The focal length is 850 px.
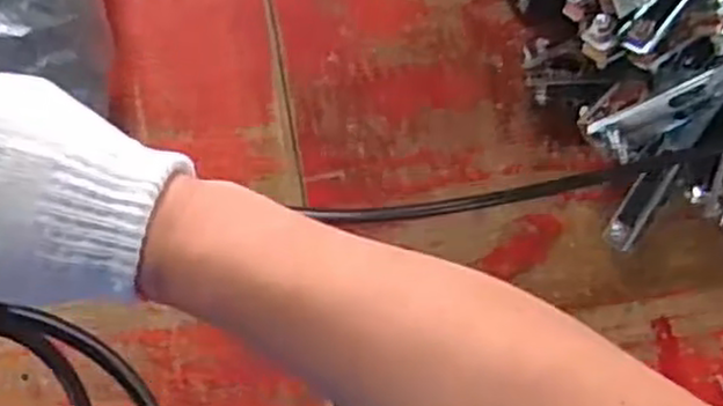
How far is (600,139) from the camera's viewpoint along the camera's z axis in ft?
1.99

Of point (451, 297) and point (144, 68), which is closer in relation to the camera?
point (451, 297)

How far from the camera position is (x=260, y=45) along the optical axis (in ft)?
2.32

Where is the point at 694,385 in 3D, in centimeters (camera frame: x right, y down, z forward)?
(27.3, 15.0, 67.7)

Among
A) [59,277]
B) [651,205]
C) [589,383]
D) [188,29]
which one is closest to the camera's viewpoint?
[589,383]

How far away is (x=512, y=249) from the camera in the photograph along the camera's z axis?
2.217ft

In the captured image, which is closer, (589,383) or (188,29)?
(589,383)

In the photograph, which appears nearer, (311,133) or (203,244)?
(203,244)

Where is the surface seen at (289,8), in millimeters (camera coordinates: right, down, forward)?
(-59, -161, 712)

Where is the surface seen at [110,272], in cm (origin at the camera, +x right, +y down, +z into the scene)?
(-9.3, 2.6, 31.9)

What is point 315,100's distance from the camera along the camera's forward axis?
69.4 cm

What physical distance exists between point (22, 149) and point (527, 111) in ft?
1.57

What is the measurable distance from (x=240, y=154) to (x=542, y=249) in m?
0.26

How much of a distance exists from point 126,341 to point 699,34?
0.48 metres

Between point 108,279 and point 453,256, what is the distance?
0.39 m

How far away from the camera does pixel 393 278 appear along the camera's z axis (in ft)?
1.06

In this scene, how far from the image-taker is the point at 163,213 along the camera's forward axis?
32.3 cm

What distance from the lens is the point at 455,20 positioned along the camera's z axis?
2.320 feet

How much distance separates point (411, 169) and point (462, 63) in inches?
3.99

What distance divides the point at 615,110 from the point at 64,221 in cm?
42.6

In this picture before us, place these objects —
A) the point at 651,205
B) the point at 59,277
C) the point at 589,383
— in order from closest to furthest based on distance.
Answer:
the point at 589,383
the point at 59,277
the point at 651,205

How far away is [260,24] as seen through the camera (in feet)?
2.33

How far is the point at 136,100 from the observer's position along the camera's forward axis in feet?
2.31
